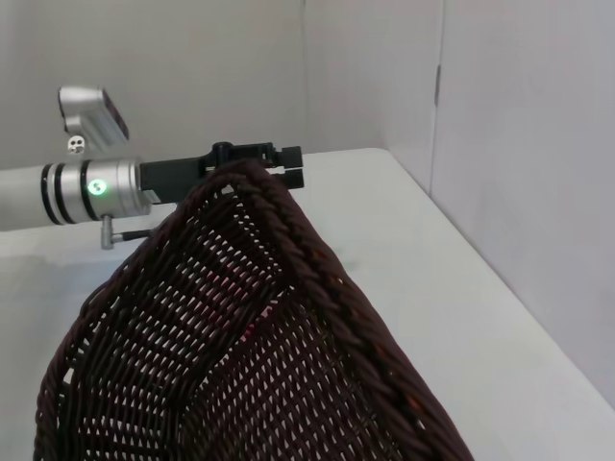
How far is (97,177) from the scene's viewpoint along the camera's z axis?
566 millimetres

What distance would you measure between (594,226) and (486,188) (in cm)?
17.9

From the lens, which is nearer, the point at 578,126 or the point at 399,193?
the point at 578,126

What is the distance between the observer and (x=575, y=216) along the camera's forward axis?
1.691 ft

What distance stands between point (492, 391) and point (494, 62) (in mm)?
334

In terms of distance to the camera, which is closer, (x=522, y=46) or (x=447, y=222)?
(x=522, y=46)

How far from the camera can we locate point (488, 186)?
65.8cm

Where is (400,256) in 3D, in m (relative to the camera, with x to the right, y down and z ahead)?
(0.103, 0.030, 0.696)

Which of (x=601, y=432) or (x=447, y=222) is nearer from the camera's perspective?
(x=601, y=432)

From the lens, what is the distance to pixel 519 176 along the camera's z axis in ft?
1.956

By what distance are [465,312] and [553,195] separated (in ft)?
0.484

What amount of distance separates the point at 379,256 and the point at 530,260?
17.6 cm

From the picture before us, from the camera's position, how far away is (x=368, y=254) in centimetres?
70.2

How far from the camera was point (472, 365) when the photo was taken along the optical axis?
1.760ft

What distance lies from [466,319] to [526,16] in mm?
296

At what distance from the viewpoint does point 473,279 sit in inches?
25.96

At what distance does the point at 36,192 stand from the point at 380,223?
1.356 ft

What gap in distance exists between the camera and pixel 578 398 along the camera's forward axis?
50.7 centimetres

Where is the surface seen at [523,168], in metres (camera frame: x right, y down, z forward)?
(0.210, -0.064, 0.588)

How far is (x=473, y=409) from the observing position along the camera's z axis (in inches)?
19.28

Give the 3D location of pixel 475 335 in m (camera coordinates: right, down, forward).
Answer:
(0.158, 0.102, 0.572)
